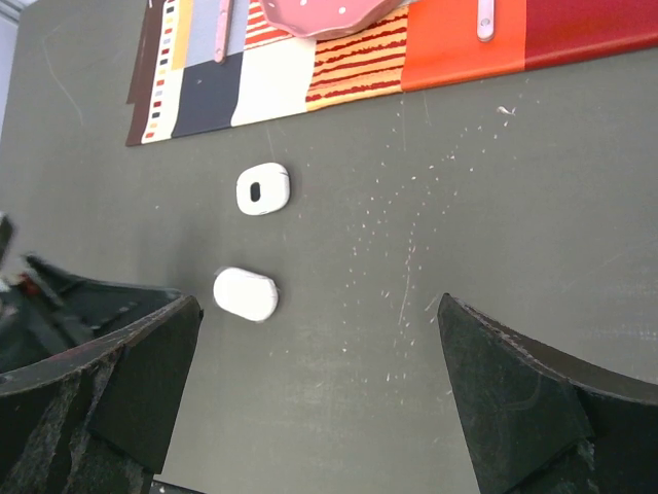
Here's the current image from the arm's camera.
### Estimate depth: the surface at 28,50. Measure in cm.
Roughly 68.1 cm.

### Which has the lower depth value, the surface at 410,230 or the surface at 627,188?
The surface at 627,188.

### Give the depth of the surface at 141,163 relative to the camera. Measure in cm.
Roughly 48.7 cm.

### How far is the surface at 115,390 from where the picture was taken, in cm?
Roughly 8.9 cm.

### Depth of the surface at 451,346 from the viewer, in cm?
Roughly 13.5 cm.

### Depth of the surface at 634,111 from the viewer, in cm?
Roughly 25.9 cm.

